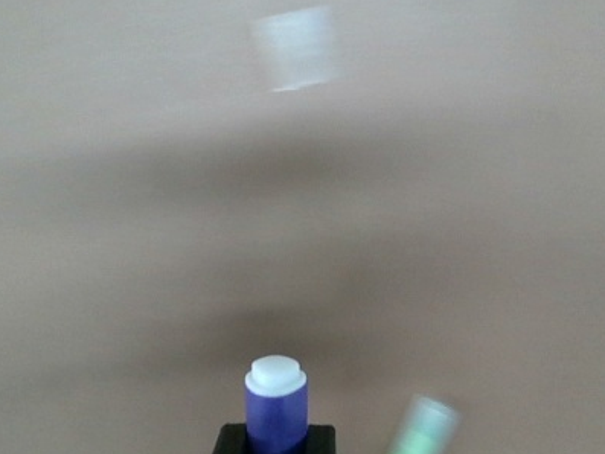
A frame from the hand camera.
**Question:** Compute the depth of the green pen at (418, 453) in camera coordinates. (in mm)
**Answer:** Roughly 288 millimetres.

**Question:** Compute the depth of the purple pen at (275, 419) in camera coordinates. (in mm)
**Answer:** Roughly 145 millimetres.

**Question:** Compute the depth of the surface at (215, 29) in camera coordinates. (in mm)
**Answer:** Roughly 240 millimetres.

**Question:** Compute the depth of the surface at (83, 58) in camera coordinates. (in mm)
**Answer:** Roughly 241 millimetres.

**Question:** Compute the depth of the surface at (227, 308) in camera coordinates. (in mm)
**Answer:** Roughly 269 millimetres.

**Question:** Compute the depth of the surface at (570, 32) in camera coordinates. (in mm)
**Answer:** Roughly 244 millimetres.

